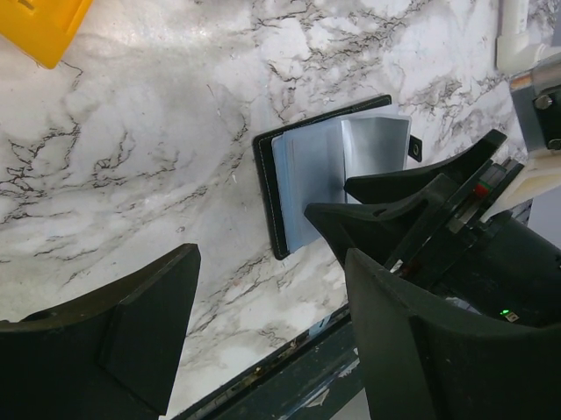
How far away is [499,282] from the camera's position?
0.182m

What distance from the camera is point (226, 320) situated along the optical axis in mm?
273

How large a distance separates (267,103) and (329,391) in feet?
1.083

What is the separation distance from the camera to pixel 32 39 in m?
0.124

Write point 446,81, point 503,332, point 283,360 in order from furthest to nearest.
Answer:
point 446,81
point 283,360
point 503,332

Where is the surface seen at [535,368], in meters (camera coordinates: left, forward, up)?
(-0.030, 0.040, -0.019)

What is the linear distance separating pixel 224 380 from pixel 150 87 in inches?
9.28

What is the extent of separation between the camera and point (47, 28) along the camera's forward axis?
12.9cm

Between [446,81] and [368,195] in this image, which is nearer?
[368,195]

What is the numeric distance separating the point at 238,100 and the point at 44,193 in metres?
0.126

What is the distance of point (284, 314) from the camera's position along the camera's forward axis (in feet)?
1.032

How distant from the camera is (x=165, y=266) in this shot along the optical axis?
0.114m

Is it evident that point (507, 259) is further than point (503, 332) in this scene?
Yes

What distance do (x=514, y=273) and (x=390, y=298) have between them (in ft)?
0.436

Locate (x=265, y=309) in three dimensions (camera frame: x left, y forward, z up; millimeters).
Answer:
(13, 298, -86)

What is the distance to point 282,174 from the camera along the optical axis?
10.07 inches

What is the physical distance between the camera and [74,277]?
0.194 metres

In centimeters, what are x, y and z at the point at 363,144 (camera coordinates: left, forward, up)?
(-7.5, 30.8, 5.9)

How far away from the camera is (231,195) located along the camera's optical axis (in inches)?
9.70

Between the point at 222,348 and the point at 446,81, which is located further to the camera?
the point at 446,81

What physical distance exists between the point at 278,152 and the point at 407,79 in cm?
18.1

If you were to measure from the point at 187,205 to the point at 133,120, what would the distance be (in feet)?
0.203

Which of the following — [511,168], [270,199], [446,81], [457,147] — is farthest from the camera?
[457,147]
